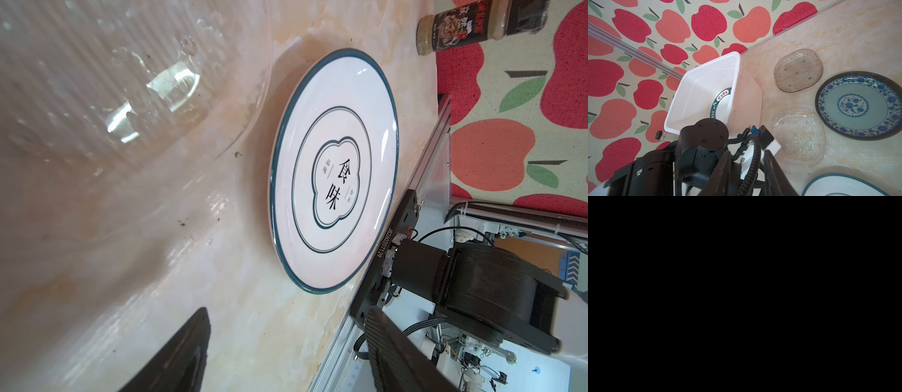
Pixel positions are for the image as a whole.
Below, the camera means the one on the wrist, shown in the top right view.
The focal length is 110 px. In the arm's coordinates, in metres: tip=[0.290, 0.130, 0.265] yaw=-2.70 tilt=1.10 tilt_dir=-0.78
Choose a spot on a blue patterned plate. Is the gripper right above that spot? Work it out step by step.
Blue patterned plate: pixel (858, 105)
Where the gripper would land: (802, 161)
Error right in the picture: about 0.144 m
Error up in the picture: about 0.107 m
Picture right, in the arm's axes = (cos(yaw), sin(yaw)) = (cos(-2.70), sin(-2.70)) = (-0.904, -0.427)
Picture up, in the arm's axes = (-sin(yaw), cos(yaw)) = (0.427, -0.904)
Move = error right * picture right + error up * picture up = 0.144 * (-0.904, -0.427) + 0.107 * (0.427, -0.904) = (-0.084, -0.158) m
Target = tip + move = (0.290, 0.130) + (-0.084, -0.158) = (0.206, -0.028) m
Distance to move = sqrt((-0.084)^2 + (-0.158)^2) = 0.179 m
Lined up (within 0.02 m)? 0.179 >= 0.02, so no
